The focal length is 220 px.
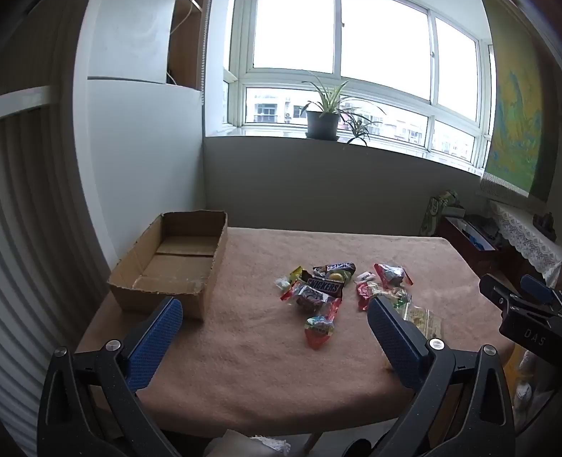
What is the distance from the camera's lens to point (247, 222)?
1.013 m

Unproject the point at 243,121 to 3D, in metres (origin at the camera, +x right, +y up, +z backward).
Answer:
(-0.270, 0.789, -1.470)

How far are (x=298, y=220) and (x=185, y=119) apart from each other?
647mm

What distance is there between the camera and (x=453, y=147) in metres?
1.516

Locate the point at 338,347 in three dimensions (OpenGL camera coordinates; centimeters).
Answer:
(8.2, -16.5, -26.9)

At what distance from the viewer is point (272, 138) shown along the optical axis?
2.757 ft

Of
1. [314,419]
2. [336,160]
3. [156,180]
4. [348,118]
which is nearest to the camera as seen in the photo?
[314,419]

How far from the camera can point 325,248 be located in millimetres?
489

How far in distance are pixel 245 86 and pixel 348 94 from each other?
746mm

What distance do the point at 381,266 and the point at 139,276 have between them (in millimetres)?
466

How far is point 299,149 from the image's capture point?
0.862 m

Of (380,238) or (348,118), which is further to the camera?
(348,118)

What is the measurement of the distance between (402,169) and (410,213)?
0.807ft

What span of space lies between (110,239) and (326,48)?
1.737m

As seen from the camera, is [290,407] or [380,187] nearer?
[290,407]

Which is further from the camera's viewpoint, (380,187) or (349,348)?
(380,187)

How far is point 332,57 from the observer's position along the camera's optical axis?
4.053 ft

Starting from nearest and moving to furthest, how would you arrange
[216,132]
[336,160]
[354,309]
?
[354,309]
[336,160]
[216,132]

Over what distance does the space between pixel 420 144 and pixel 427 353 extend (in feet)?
6.643

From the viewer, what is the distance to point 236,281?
1.256 feet

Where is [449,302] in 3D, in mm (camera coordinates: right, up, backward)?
(342, -147, -329)

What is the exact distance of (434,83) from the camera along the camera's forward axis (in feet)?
4.019

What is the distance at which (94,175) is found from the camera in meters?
0.276
